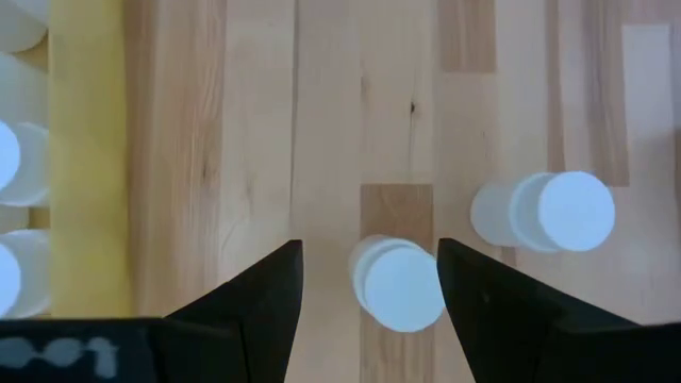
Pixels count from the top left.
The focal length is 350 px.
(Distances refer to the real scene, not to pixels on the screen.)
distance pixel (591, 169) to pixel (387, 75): 147 millimetres
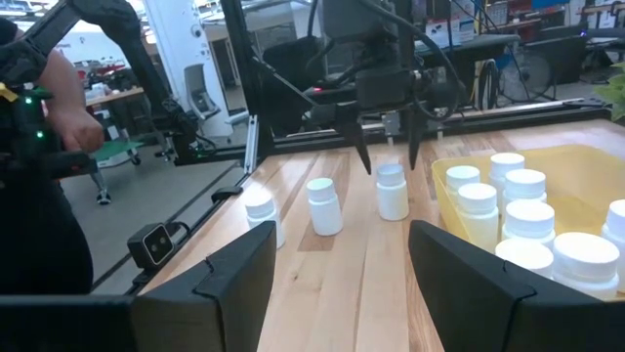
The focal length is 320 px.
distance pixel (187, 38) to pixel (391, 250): 4041 millimetres
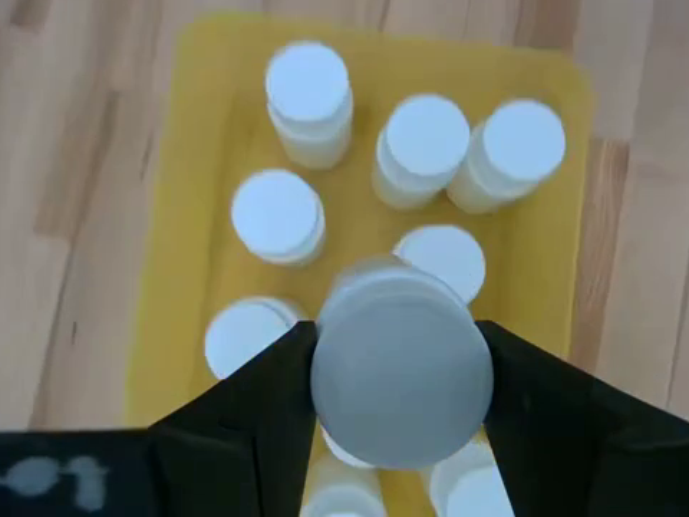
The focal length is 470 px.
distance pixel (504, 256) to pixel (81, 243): 239 millimetres
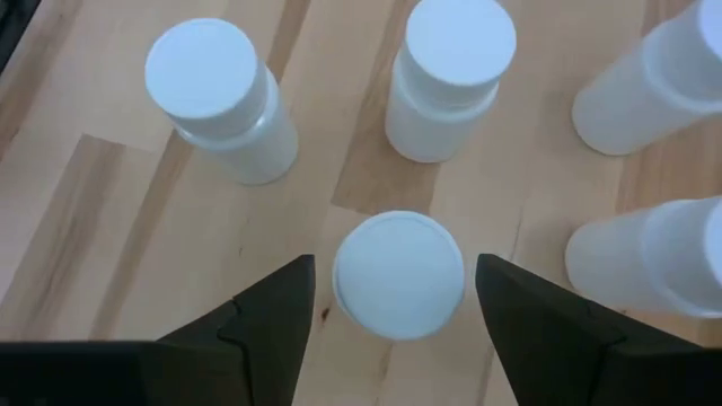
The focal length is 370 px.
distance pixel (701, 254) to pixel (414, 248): 82 millimetres
